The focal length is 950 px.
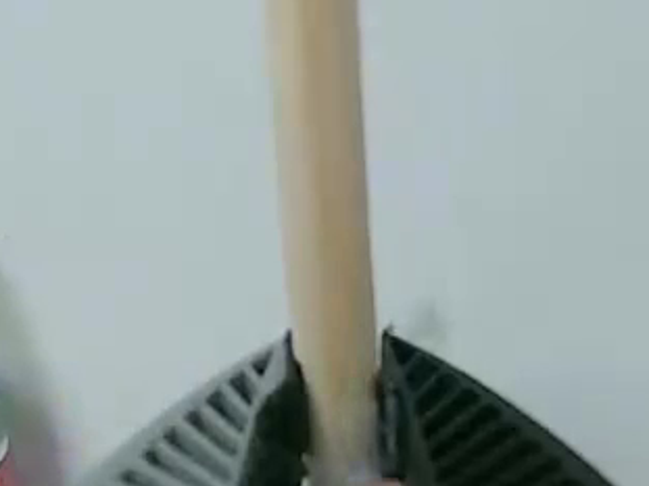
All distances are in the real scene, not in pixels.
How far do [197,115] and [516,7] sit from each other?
0.15 meters

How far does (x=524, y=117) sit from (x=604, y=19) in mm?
57

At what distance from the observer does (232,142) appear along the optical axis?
0.44 metres

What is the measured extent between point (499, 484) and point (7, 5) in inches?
15.03

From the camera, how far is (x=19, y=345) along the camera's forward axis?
0.49 metres

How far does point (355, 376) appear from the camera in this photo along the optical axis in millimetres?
121

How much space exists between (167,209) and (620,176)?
0.22m

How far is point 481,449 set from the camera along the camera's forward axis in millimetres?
98

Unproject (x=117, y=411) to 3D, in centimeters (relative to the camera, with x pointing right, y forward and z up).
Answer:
(-10.6, 50.5, -8.6)

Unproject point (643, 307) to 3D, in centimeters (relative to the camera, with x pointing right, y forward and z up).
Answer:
(16.2, 47.5, -3.3)

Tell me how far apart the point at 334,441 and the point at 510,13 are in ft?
1.07

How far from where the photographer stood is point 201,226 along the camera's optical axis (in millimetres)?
461

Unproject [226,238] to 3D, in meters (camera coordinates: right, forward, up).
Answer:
(-0.047, 0.463, 0.002)

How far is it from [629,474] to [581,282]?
124 mm

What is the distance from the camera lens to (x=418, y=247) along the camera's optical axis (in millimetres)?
462

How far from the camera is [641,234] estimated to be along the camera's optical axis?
0.46m

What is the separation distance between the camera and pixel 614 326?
1.575 feet

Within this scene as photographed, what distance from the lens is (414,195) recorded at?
450mm
